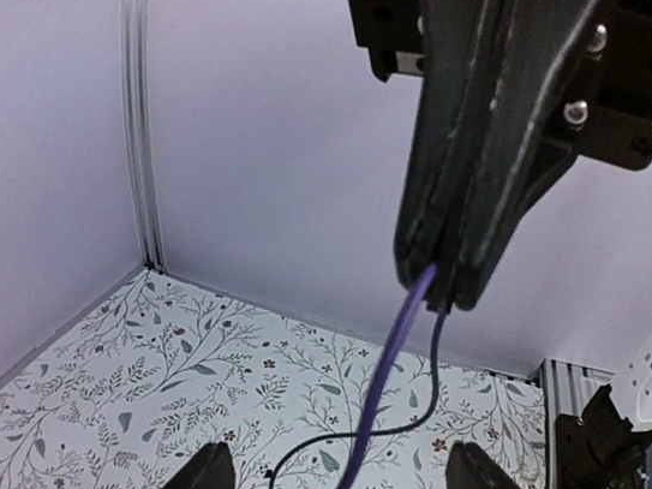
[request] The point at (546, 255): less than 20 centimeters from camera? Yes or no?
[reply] no
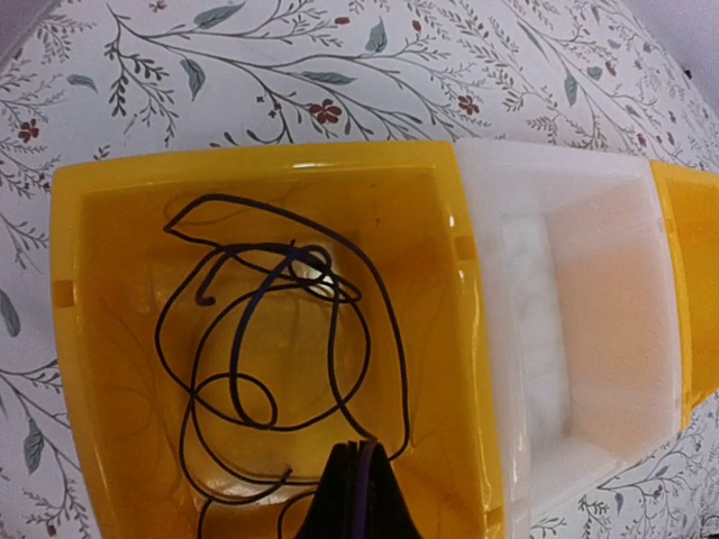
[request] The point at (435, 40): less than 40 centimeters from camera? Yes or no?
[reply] yes
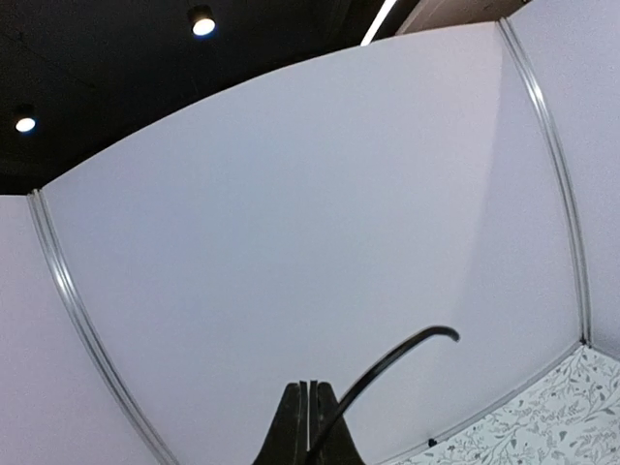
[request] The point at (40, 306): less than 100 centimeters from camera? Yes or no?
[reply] yes
